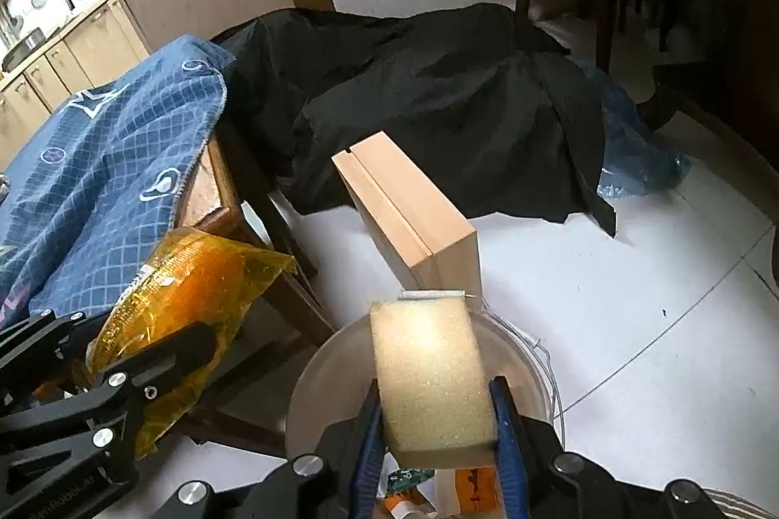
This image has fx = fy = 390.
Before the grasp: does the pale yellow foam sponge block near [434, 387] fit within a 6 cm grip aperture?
Yes
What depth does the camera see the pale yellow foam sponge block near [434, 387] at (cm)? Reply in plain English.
The pale yellow foam sponge block near [434, 387] is at a depth of 10.6 cm.
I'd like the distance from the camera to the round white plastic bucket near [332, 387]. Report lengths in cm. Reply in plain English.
The distance from the camera to the round white plastic bucket near [332, 387] is 39.5 cm.
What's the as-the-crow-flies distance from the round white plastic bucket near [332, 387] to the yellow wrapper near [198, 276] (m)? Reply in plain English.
The distance separating the round white plastic bucket near [332, 387] and the yellow wrapper near [198, 276] is roughly 0.287 m.
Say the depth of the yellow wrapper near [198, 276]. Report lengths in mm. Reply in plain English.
Measured from the camera, the yellow wrapper near [198, 276] is 128 mm away.
